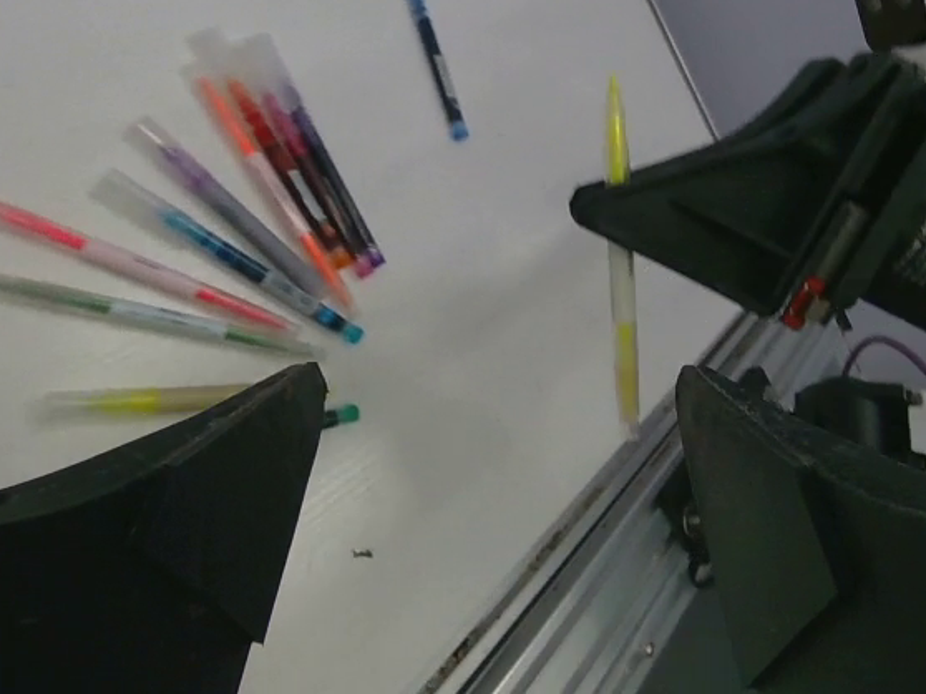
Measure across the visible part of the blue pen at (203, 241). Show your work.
Real size ≈ 13.9 cm
Edge pixels: (103, 181), (362, 336)
Size in the image = √((362 − 103)² + (336 − 181)²) = 302 px
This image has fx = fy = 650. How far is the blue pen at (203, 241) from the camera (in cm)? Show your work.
Depth = focal length × real size ÷ size in the image = 650 × 13.9 ÷ 302 = 29.9 cm
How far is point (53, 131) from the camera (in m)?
0.281
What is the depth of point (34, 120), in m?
0.277
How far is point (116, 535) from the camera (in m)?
0.075
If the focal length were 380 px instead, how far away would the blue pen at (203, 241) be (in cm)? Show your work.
Depth = focal length × real size ÷ size in the image = 380 × 13.9 ÷ 302 = 17.5 cm
